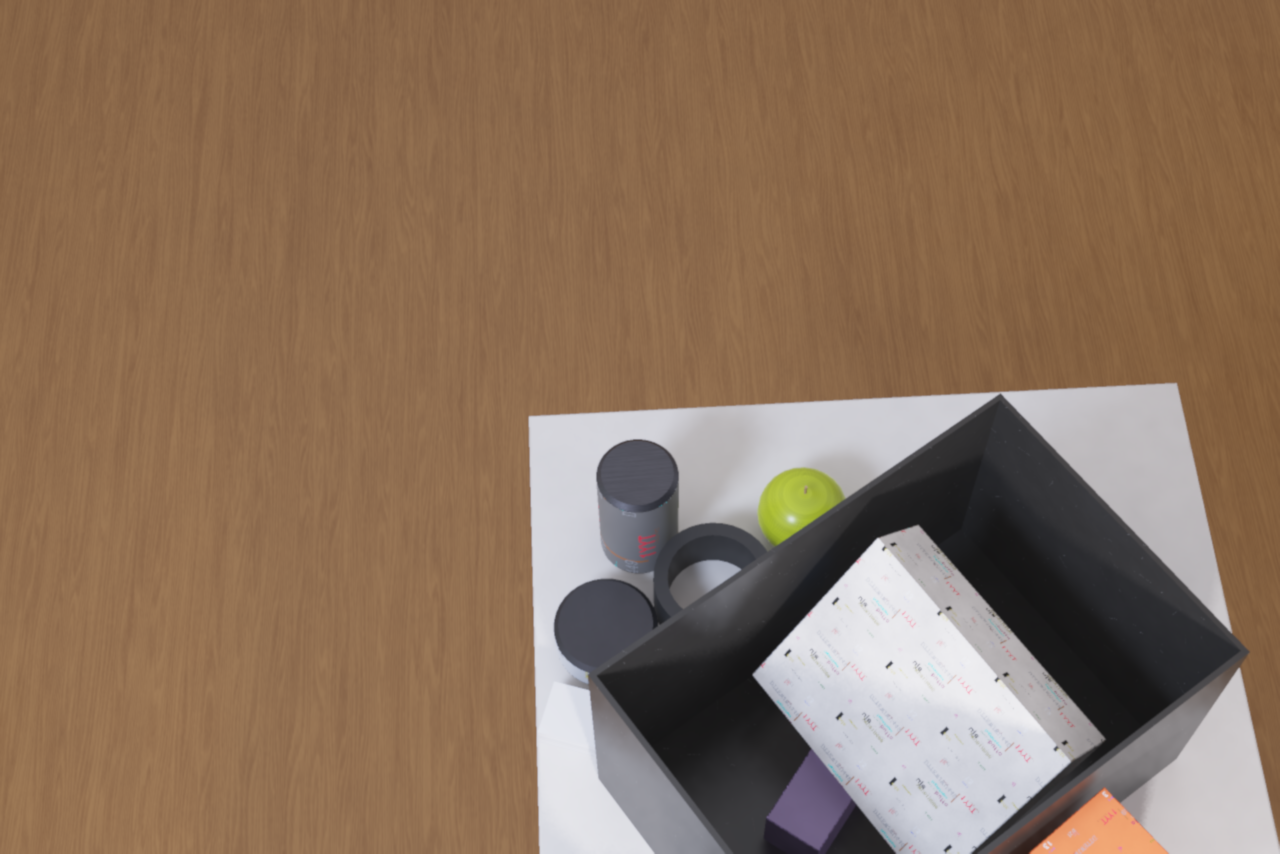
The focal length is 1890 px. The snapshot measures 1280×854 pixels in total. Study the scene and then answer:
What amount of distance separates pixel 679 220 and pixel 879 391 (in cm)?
38.3

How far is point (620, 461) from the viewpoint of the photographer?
1.50 metres

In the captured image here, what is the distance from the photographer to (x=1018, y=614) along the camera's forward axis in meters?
1.56

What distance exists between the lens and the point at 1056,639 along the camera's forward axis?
155.3 centimetres

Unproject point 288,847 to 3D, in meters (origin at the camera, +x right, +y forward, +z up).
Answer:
(-0.411, 2.209, -0.491)

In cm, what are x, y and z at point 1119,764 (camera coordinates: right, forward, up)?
(33.5, 132.2, -23.6)

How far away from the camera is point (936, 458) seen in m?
1.42

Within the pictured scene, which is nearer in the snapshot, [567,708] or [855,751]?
[855,751]

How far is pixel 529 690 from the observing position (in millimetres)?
2300

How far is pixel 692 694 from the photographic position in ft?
4.85

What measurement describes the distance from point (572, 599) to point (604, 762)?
156 millimetres

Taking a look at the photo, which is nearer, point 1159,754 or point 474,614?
point 1159,754

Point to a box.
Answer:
(925, 701)

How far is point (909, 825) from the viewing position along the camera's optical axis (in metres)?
1.38

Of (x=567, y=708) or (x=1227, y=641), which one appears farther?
(x=567, y=708)

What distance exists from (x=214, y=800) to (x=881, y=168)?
4.106 feet

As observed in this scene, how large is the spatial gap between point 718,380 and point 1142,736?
4.182 feet

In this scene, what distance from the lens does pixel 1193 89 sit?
2.74 m
